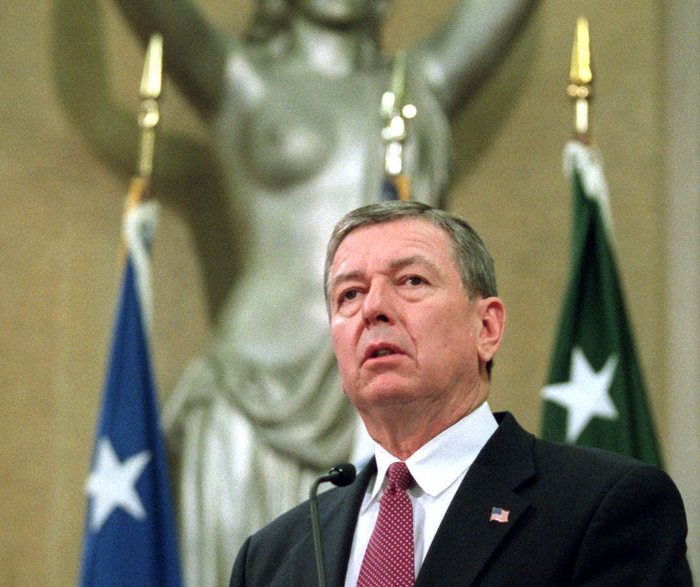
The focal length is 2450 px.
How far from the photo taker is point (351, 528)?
4.23m

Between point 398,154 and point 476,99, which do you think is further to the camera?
point 476,99

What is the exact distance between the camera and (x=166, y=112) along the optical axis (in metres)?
10.4

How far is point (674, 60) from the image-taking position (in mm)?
10680

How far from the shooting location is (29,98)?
32.2 feet

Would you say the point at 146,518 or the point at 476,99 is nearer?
the point at 146,518

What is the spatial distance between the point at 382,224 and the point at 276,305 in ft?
15.8

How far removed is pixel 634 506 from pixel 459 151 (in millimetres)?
7149

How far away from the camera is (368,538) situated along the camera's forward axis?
164 inches

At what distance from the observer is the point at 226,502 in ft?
29.0

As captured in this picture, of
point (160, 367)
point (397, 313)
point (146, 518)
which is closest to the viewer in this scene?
point (397, 313)

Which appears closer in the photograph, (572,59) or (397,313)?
(397,313)

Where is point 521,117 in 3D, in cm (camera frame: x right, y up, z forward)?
(76, 78, 1082)

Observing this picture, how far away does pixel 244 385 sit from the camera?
9047 mm

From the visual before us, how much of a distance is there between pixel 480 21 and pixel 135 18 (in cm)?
143

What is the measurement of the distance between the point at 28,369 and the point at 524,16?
2457 mm

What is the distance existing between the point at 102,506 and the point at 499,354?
2.54 metres

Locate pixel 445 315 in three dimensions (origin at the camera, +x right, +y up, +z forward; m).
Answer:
(0.17, -0.04, 4.34)

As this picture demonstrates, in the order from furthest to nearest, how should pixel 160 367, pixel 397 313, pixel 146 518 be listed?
pixel 160 367 → pixel 146 518 → pixel 397 313

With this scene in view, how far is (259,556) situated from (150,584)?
12.3ft

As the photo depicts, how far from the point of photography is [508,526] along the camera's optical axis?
12.3 feet

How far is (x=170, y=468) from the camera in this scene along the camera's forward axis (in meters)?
9.11

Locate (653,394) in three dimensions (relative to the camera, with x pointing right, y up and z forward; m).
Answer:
(1.28, -0.42, 10.30)
